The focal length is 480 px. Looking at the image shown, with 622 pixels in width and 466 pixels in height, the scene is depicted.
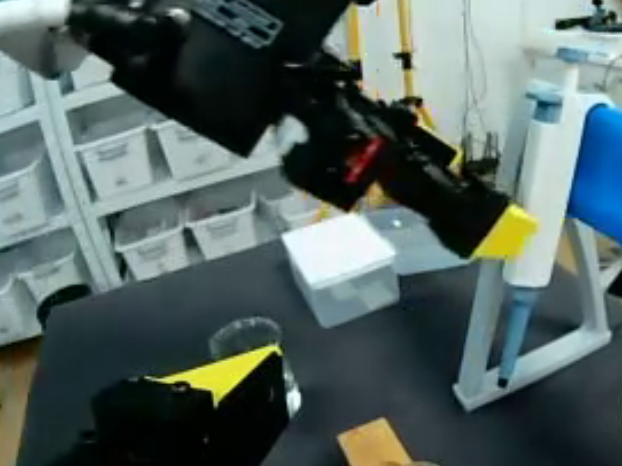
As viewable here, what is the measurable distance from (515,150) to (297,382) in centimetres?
31.2

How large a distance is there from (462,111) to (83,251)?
81.29 inches

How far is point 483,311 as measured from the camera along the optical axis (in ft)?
1.17

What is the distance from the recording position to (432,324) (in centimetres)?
50.7

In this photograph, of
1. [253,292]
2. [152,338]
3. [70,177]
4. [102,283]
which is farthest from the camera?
[102,283]

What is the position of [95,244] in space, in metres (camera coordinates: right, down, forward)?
(-0.896, 0.064, 1.849)

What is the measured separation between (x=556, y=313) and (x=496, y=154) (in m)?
2.46

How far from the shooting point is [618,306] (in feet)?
1.45

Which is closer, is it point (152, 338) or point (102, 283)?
point (152, 338)

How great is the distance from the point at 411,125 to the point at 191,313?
0.46 metres

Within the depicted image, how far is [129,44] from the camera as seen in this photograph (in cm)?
14.2

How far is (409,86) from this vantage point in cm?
197.3

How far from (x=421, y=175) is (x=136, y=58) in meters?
0.11

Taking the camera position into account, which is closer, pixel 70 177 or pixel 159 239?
pixel 70 177

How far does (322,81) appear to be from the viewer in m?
0.17

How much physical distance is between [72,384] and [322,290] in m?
0.34

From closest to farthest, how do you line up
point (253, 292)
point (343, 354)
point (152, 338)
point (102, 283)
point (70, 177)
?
point (343, 354) → point (152, 338) → point (253, 292) → point (70, 177) → point (102, 283)

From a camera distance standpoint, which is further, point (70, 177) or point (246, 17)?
point (70, 177)

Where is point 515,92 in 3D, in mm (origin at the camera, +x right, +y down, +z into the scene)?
(1182, -831, 2587)

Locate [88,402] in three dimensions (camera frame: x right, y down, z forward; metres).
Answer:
(-0.272, 0.195, 0.500)

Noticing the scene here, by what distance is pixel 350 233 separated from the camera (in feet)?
1.95

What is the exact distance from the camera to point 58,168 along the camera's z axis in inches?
66.08

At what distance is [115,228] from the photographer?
6.668 ft
